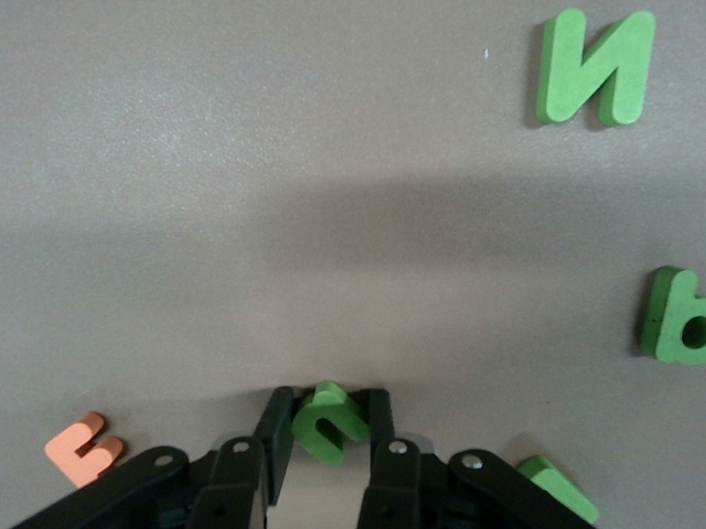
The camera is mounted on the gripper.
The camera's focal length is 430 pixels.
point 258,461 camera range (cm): 11.2
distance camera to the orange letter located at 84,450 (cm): 15.7
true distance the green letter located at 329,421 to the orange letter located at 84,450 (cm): 9.1
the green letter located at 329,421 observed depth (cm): 16.0
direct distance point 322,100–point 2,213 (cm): 11.4
